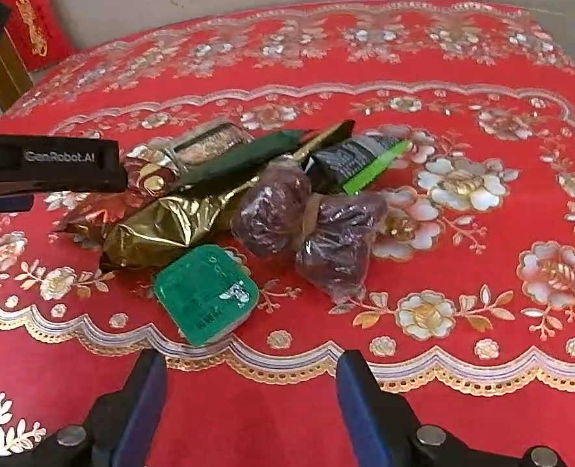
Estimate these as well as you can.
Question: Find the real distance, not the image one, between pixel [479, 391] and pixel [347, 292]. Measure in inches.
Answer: 3.3 in

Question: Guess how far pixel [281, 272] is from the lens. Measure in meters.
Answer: 0.220 m

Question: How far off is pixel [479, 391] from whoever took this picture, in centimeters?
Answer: 15.6 cm

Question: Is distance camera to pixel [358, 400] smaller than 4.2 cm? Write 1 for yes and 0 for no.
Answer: 0

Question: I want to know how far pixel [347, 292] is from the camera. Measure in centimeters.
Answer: 20.4 cm

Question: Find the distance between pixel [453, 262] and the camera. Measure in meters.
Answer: 0.206 m

